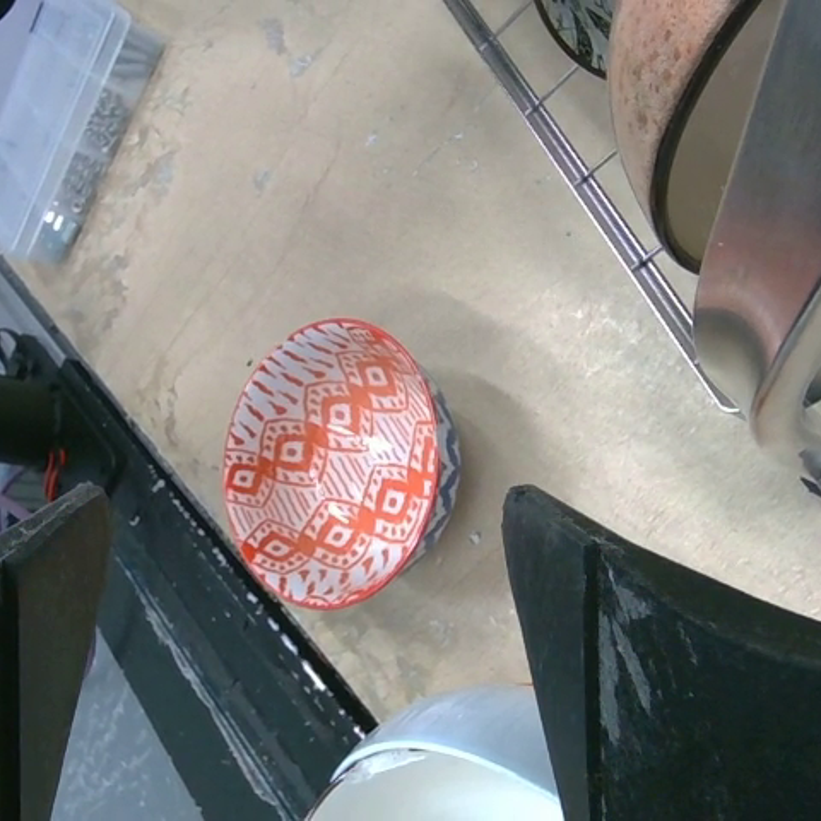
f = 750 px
tcp to the red-patterned bowl at pixel (334, 460) along the approach axis, how far
(in centimeters)
=> 12
Is the red-patterned bowl at pixel (334, 460) leftwards compared to the claw? (Y/N)
=> N
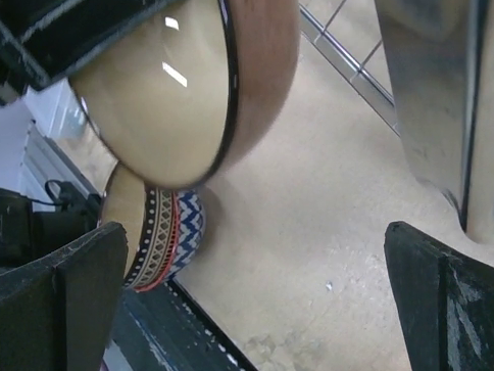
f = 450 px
tcp to the brown bowl at pixel (181, 92) along the approach axis, how far
(in centimeters)
=> 8
Is the brown bowl at pixel (181, 92) leftwards compared to the claw? (Y/N)
=> Y
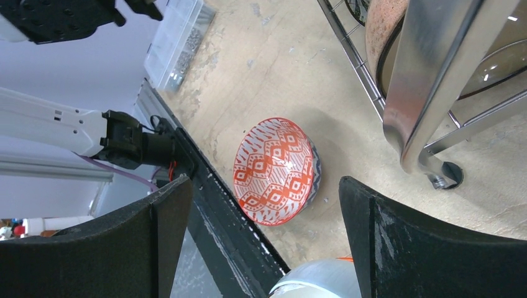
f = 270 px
tcp to the white-and-orange bowl at pixel (277, 161) along the approach axis, how far
(in centimeters)
=> 13
Is the white-and-orange bowl at pixel (277, 161) leftwards compared to the claw? (Y/N)
=> N
